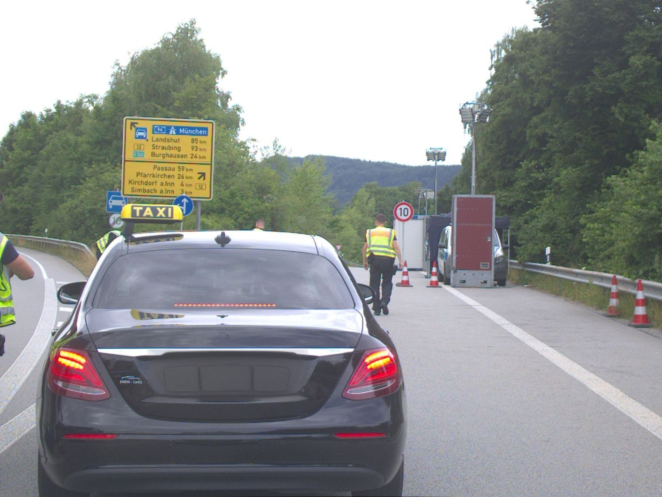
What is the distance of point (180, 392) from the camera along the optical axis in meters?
6.28

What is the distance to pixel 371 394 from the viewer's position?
21.1 feet

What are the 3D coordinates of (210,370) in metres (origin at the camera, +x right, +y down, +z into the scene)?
(-0.54, 0.54, 6.34)

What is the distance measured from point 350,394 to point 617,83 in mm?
35659

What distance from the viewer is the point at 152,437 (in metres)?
6.29

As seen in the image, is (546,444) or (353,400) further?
(546,444)

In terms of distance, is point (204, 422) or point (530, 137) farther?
point (530, 137)

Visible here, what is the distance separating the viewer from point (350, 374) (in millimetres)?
6405

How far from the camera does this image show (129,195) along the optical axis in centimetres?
5630

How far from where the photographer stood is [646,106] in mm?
40262

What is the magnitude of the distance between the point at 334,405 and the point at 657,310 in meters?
18.0

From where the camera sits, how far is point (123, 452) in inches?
246

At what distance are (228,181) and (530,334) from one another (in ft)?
104

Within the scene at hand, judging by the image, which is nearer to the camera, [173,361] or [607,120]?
[173,361]

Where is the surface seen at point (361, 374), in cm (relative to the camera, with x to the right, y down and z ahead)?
(14, 57, 649)

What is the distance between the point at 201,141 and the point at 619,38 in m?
17.0

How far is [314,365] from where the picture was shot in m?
6.31

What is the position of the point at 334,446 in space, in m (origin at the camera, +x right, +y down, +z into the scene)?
(0.02, 0.87, 6.26)

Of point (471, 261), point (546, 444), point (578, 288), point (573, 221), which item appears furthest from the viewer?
point (573, 221)

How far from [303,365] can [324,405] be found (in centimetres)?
20

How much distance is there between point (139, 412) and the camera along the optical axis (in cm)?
626

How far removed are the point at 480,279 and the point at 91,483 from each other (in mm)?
35527

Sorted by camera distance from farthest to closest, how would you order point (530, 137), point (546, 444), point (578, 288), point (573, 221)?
point (530, 137), point (573, 221), point (578, 288), point (546, 444)
